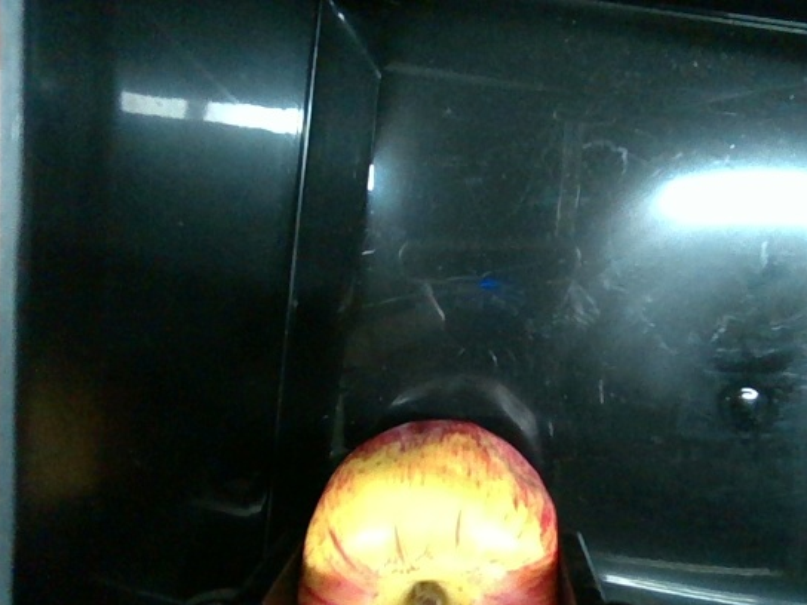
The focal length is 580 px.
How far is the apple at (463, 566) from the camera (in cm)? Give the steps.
Real size ≈ 6.0 cm
Endpoints: (303, 566), (557, 566)
Size in the image = 557 - 303 = 254 px
Distance from the camera = focal length × real size / size in the image = 580 × 6.0 / 254 = 13.7 cm
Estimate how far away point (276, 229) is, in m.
0.165
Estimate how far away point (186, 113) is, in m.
0.120
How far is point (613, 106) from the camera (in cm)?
16.9
